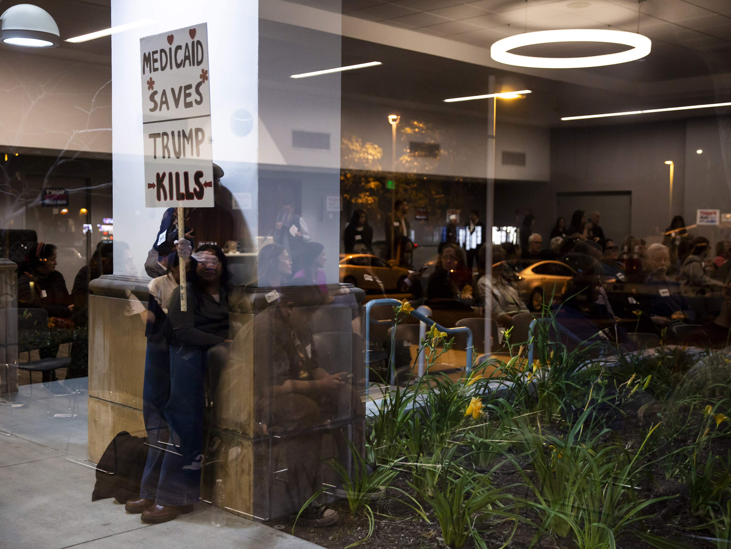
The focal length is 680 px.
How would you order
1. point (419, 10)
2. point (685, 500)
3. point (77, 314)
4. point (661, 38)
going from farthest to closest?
point (419, 10)
point (77, 314)
point (661, 38)
point (685, 500)

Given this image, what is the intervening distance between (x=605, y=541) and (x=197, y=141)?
7.64ft

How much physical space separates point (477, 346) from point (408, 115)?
2410 millimetres

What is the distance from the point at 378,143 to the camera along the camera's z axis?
17.7 ft

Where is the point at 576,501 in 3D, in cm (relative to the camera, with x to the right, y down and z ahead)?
(75, 81, 242)

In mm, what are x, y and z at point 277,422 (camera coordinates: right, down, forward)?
(-388, 652, 3002)

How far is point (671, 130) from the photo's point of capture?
4061 millimetres

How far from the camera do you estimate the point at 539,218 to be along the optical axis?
4.47 meters

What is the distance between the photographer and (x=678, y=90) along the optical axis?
11.5ft

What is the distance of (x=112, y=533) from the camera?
9.49 feet

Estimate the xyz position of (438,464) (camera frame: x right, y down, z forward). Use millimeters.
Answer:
(317, 819, 2928)

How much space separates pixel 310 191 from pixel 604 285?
200 cm

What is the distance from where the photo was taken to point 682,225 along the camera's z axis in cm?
457

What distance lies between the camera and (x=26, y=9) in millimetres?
4018

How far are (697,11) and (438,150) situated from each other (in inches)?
99.7

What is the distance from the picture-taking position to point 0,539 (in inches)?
114

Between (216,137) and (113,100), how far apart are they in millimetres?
960

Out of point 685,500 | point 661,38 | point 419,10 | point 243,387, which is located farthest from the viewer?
point 419,10

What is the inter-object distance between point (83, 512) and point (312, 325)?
134 cm

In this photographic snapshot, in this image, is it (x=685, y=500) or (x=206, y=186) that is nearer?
(x=685, y=500)

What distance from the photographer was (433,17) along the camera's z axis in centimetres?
529

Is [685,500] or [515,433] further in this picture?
[515,433]
